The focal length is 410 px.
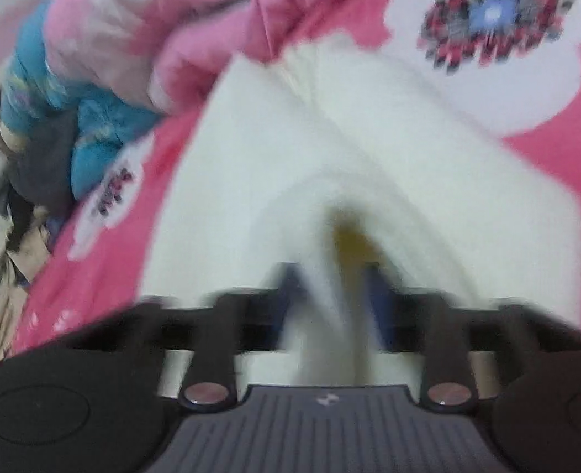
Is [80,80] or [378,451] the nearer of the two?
[378,451]

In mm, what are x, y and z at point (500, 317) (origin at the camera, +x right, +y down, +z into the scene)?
(44, 19, 80)

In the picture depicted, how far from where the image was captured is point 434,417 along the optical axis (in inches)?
2.12

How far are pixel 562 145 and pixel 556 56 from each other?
0.250 ft

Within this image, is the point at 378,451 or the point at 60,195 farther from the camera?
the point at 60,195

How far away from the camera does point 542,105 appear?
0.643 ft

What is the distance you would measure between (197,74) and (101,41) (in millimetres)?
167

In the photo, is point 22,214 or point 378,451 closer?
point 378,451

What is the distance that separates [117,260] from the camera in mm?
463

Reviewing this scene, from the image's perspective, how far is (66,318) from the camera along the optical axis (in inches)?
18.75

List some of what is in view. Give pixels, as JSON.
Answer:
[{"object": "soft ridge", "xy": [376, 146]}]

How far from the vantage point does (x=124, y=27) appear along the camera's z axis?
48.6 cm

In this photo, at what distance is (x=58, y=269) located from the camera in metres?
0.600

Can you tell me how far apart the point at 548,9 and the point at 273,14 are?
30.9cm

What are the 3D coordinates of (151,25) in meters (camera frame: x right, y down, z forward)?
(-0.198, -0.280, 0.489)

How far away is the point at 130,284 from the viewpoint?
410mm

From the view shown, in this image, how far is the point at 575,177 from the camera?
0.166m

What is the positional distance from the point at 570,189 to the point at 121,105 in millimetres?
672
